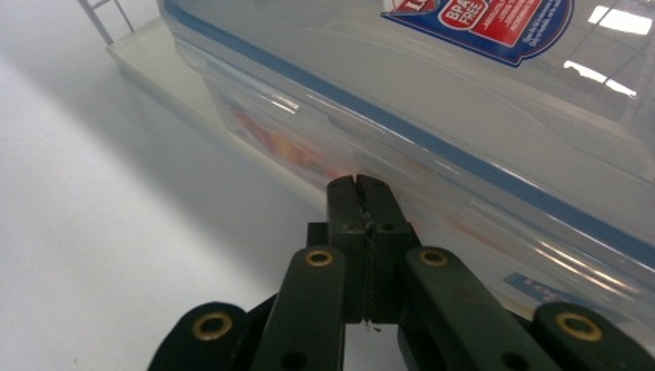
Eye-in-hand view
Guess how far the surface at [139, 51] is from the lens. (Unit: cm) 21.2 centimeters.
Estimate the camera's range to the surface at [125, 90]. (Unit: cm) 20.5 centimeters.
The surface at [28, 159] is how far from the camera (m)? 0.180 meters.
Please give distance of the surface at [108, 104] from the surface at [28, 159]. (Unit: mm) 51 millimeters.
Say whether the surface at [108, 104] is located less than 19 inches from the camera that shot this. Yes.
